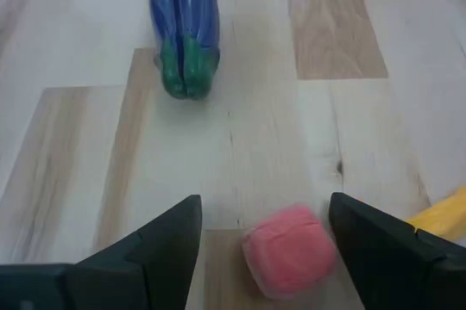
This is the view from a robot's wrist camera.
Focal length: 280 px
Query: Check whether the small pink round toy fruit measures more than 50 millimeters from side to side.
Result: nope
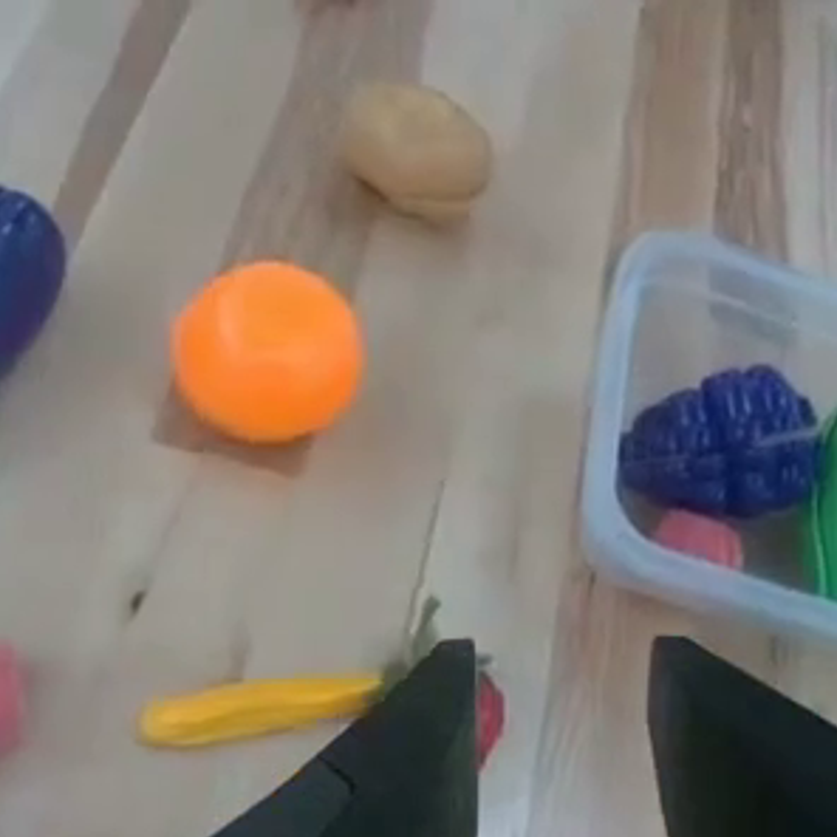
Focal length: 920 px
Query: Check whether the tan potato measures more than 80 millimeters from side to side.
Result: nope
